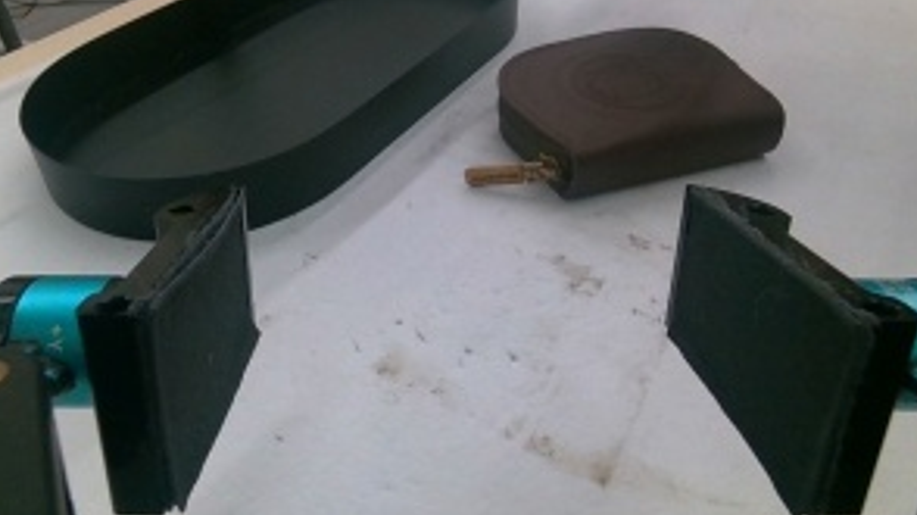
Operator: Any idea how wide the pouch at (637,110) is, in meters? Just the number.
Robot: 0.110
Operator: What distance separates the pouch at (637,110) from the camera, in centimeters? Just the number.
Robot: 27.5
